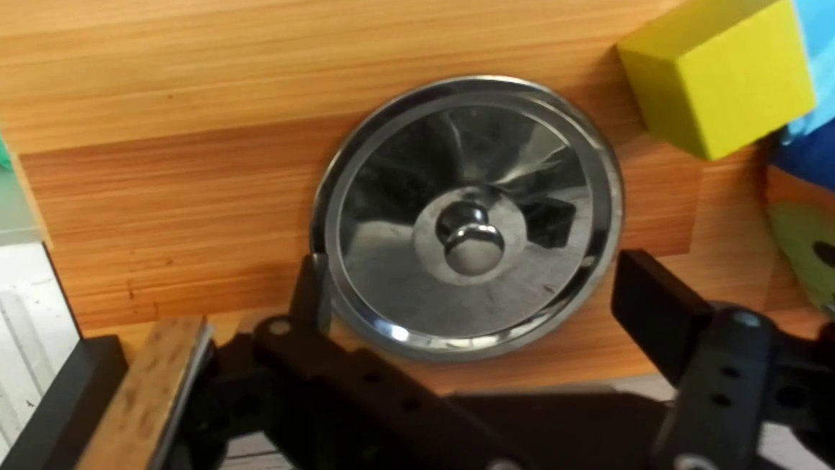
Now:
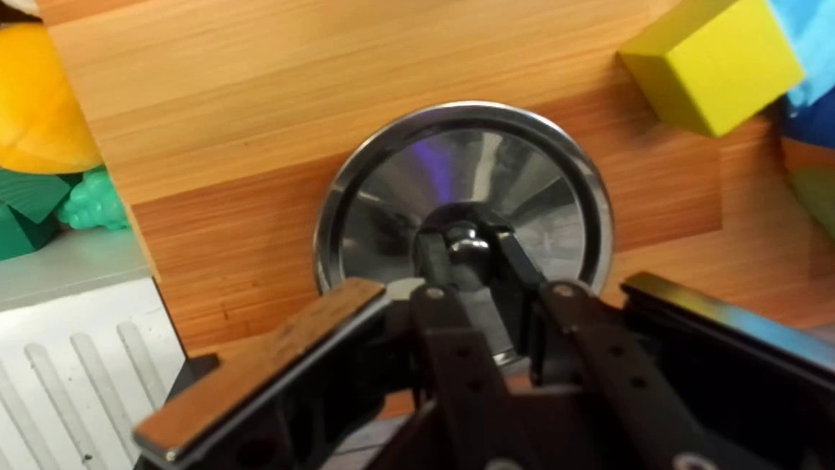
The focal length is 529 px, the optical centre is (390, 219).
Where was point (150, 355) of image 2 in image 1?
[36, 330]
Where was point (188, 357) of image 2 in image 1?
[83, 337]
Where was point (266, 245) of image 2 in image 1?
[187, 218]
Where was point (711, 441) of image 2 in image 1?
on the gripper
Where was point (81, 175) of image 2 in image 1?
out of view
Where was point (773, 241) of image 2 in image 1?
[737, 270]
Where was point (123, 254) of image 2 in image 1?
[15, 205]
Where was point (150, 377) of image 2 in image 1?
[35, 354]
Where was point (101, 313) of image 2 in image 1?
out of view
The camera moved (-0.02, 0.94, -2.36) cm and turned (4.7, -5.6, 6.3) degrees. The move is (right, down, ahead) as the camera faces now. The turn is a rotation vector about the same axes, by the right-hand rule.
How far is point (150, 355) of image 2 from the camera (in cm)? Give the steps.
Same point in image 1: (36, 330)
Lens distortion: small
Without the rotation = (36, 330) rotated by (-4.7, 5.6, -6.3) degrees = (115, 403)
Disparity in y = 403 − 355 = 48 px
Pixels from centre = 403 − 219 = 184 px
Depth = (focal length × move down − pixels from centre × move ahead) ÷ disparity = (529 × 0.94 − 184 × (-2.36)) ÷ 48 = (497.26 − (-434.24)) ÷ 48 = 931.5 ÷ 48 = 19.4 cm
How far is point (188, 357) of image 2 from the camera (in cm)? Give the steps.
Same point in image 1: (83, 337)
Lens distortion: small
Without the rotation = (83, 337) rotated by (-4.7, 5.6, -6.3) degrees = (159, 406)
Disparity in y = 406 − 357 = 49 px
Pixels from centre = 406 − 219 = 187 px
Depth = (focal length × move down − pixels from centre × move ahead) ÷ disparity = (529 × 0.94 − 187 × (-2.36)) ÷ 49 = (497.26 − (-441.32)) ÷ 49 = 938.58 ÷ 49 = 19.2 cm
